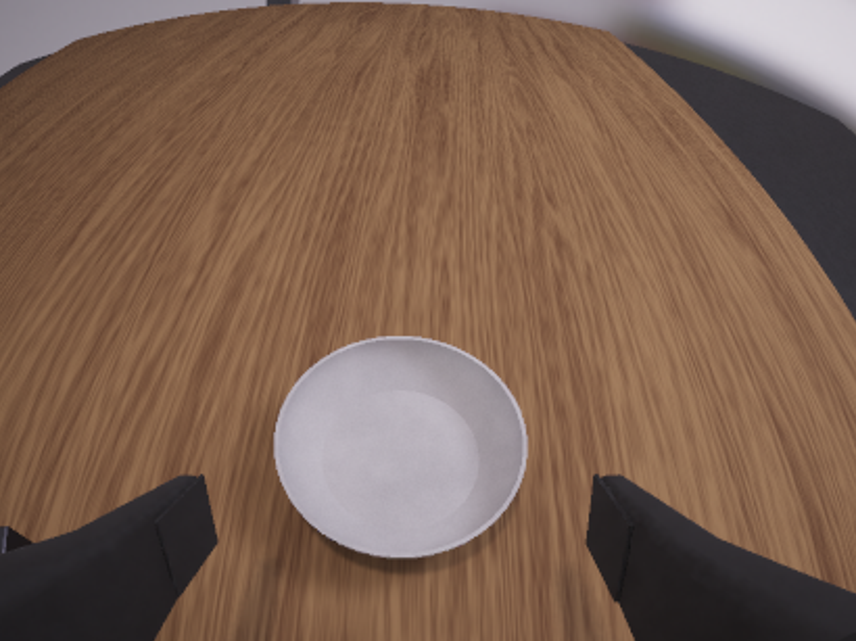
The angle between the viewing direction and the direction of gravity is 43 degrees.
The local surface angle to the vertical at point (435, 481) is 90 degrees.
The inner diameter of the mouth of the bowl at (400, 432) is 0.082 m.
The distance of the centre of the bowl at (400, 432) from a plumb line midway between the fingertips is 0.045 m.
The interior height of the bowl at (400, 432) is 0.016 m.
